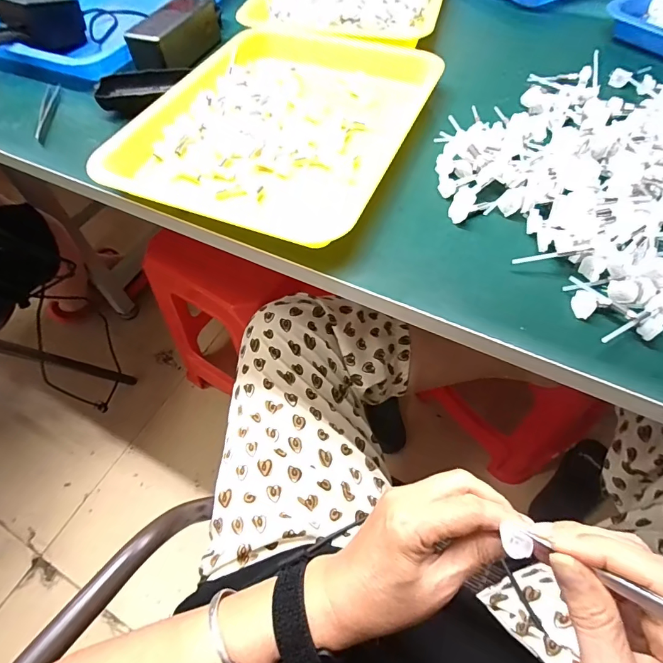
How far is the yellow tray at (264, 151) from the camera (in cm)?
42.9
